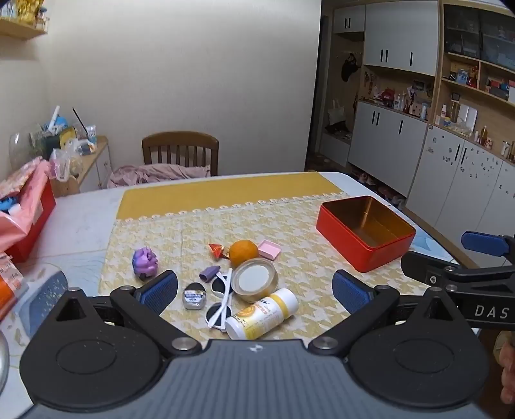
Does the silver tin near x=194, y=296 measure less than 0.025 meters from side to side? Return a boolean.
false

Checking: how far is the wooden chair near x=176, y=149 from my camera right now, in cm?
126.9 centimeters.

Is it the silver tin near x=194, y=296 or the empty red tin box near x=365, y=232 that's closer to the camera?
the silver tin

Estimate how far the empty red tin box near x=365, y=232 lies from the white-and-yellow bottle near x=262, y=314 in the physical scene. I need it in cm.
Somewhere around 39.7 centimeters.

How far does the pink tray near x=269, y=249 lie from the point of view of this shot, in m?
0.492 meters or so.

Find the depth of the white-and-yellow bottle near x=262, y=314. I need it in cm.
It's about 30.8 centimeters away.

